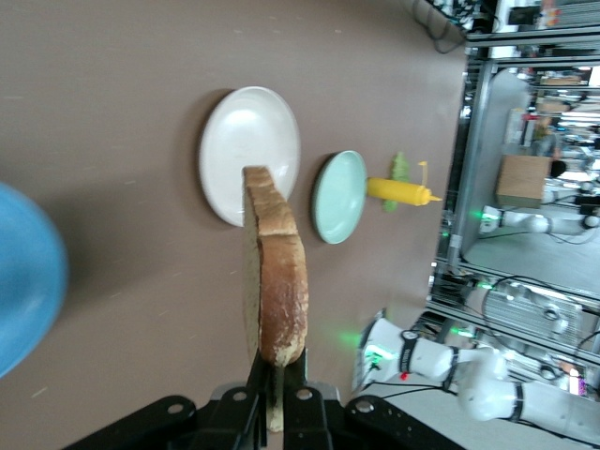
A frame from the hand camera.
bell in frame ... false
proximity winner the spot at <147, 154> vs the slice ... slice
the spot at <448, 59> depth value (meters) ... 1.265
